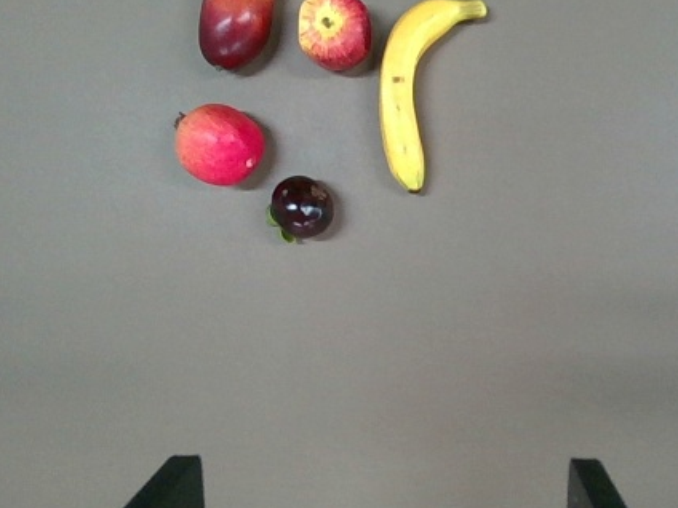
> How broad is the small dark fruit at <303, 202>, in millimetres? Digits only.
60
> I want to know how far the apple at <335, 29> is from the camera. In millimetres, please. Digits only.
556
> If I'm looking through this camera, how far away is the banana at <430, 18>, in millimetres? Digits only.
578
